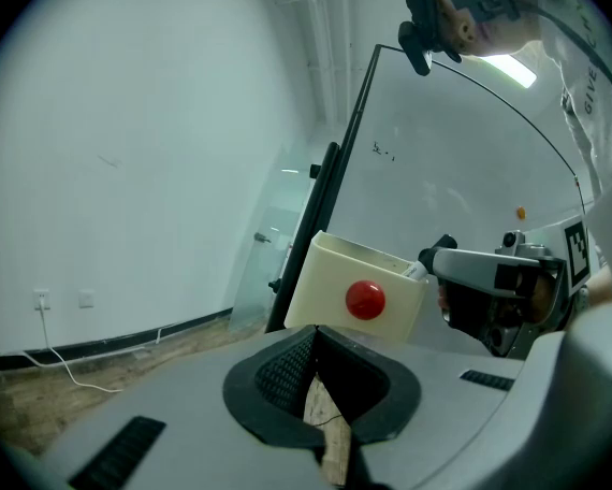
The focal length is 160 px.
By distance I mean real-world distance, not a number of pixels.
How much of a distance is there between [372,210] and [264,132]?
1848 mm

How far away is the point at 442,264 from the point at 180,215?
1.436 metres

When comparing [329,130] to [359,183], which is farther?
[329,130]

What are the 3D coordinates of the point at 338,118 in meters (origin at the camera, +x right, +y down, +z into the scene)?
(0.567, -2.291, 2.472)

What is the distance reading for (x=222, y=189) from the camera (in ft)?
4.410

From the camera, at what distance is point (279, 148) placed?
1867 millimetres

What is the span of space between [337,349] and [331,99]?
3123 millimetres

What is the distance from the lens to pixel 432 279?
0.215 metres

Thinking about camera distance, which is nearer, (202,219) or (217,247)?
(202,219)

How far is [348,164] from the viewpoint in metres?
0.261

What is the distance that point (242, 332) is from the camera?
1.654 metres

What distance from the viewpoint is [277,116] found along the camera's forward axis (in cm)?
163.6

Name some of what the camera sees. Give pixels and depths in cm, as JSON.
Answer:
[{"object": "cream tray", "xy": [329, 277], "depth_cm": 13.6}]

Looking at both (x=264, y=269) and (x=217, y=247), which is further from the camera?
(x=264, y=269)

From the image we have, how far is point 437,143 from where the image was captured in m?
0.246

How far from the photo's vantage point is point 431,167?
0.242 metres

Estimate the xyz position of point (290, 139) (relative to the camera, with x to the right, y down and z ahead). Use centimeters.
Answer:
(-22.4, -144.8, 199.5)

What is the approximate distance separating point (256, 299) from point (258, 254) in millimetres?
614
